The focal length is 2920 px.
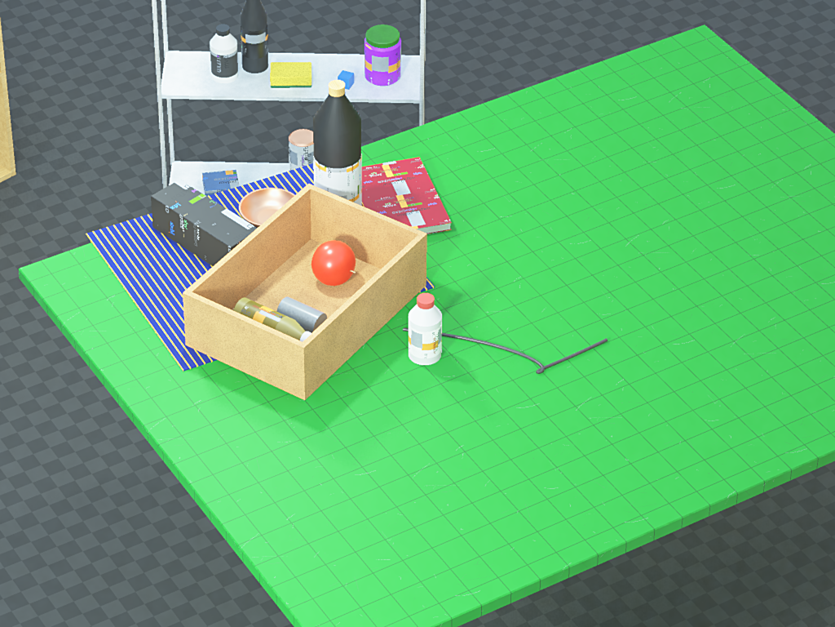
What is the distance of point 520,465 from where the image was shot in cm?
494.9

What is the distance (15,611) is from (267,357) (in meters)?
0.998

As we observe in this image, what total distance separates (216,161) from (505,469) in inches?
83.18

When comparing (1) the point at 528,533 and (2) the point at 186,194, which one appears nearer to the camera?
(1) the point at 528,533

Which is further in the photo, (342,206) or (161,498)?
(161,498)

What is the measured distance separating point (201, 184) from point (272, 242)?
1.522 metres

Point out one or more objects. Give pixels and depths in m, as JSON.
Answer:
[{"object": "bowl", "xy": [262, 204], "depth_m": 5.477}, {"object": "bottle", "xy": [425, 331], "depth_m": 5.096}]

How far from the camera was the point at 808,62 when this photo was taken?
7.193m

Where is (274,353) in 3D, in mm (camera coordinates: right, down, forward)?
(-248, 70, 5046)

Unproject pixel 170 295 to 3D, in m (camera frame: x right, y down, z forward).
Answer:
(-0.448, -0.033, 5.283)

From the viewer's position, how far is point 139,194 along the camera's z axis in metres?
6.763

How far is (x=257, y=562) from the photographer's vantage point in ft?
15.637

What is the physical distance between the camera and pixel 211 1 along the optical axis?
7.376 m

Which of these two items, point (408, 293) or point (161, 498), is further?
point (161, 498)

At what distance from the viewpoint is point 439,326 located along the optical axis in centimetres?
510.8

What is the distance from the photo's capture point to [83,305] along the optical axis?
5.262 meters

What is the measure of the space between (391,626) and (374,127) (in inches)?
98.31

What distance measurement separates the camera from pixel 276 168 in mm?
6829
